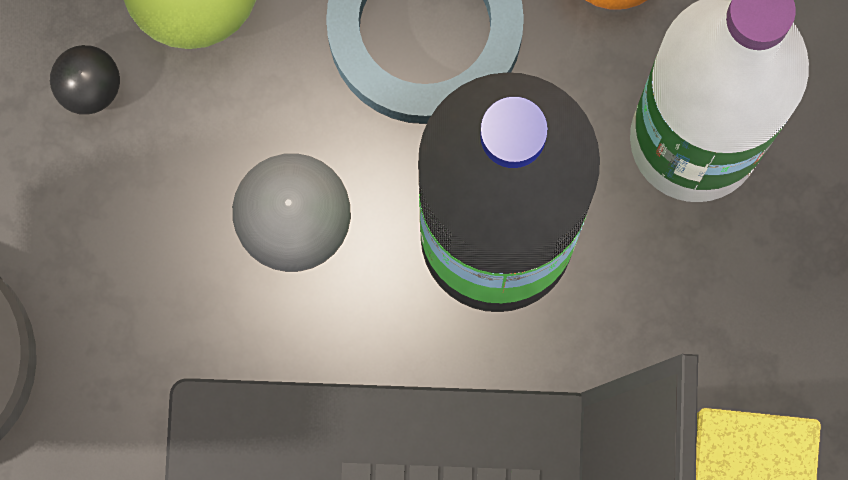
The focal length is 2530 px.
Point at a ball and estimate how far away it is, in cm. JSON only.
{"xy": [291, 212], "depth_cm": 138.6}
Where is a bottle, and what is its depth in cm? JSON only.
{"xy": [718, 96], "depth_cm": 124.3}
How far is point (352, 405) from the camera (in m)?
1.424
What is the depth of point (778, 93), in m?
1.248
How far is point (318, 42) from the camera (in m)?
1.469
